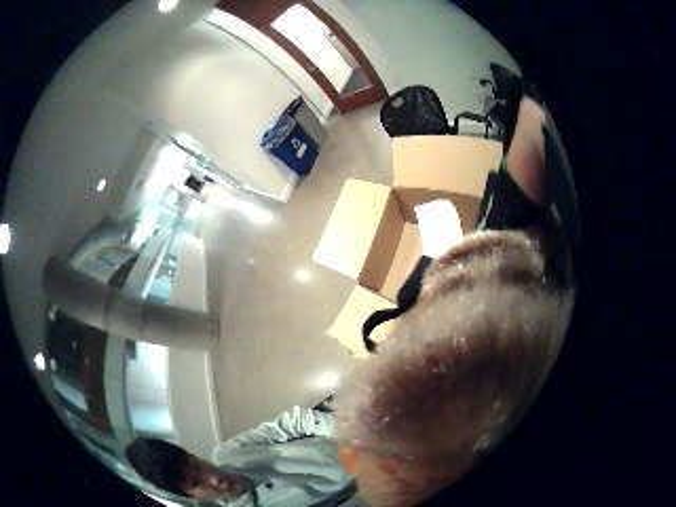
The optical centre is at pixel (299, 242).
camera depth of the spot at pixel (x=334, y=248) = 312 mm.
estimated depth of the spot at pixel (x=347, y=208) = 322 mm.
measured depth of the spot at pixel (x=341, y=224) = 319 mm.
camera range to the spot at pixel (x=345, y=265) = 293 mm.
the spot at pixel (x=339, y=235) compared to the spot at pixel (x=358, y=292), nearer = The spot at pixel (x=358, y=292).
depth of the spot at pixel (x=347, y=332) = 243 mm.
line length the spot at pixel (x=345, y=265) to the spot at pixel (x=347, y=332) = 119 mm.
